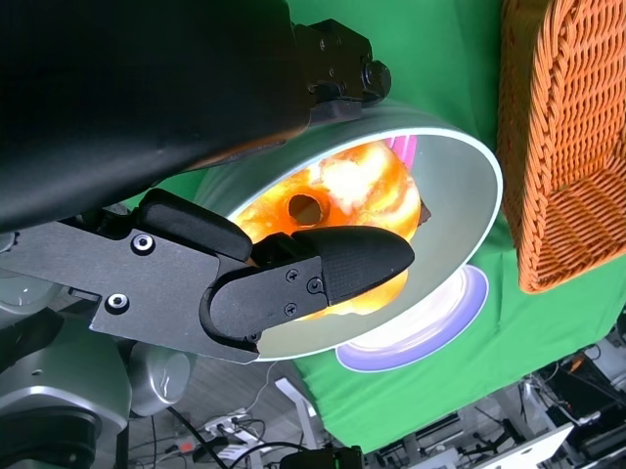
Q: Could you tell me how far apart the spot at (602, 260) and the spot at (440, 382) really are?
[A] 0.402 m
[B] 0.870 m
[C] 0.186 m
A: A
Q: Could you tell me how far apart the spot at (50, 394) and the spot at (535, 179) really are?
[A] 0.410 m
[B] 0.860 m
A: A
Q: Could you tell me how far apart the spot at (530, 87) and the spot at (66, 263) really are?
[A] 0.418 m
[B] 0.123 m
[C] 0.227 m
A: C
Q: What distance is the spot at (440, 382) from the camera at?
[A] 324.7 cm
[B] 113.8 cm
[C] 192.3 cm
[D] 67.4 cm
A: D
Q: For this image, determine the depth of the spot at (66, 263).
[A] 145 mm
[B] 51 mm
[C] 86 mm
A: C
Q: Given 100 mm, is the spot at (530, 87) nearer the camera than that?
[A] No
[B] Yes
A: A
